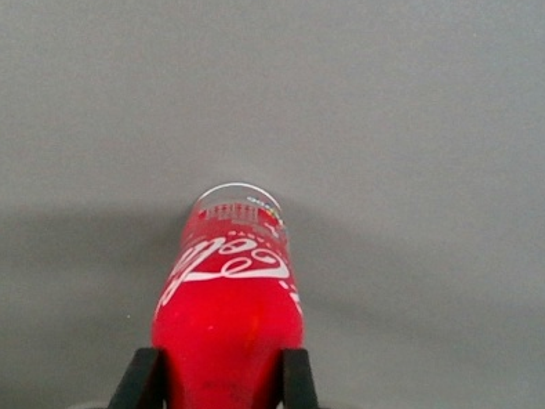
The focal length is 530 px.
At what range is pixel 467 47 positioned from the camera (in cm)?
26.4

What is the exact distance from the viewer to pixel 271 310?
0.517ft

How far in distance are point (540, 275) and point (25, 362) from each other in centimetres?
29.6

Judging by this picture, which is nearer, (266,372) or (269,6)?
(266,372)

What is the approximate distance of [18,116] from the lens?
264mm

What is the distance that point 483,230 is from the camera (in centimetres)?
29.1

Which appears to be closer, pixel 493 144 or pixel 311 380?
pixel 311 380

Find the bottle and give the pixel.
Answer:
[229, 306]

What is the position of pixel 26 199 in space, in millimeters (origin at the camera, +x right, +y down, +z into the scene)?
(-131, -3, 276)

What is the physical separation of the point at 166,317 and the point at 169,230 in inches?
5.06

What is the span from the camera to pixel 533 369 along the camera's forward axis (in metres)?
0.316

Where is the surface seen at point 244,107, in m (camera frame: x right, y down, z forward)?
(-0.014, -0.049, 0.267)

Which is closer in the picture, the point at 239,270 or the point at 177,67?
the point at 239,270

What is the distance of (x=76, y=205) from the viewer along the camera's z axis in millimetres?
278

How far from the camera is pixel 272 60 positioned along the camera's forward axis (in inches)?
10.28

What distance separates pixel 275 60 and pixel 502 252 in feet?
0.528

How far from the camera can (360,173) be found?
279mm

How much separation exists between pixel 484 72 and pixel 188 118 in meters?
0.150
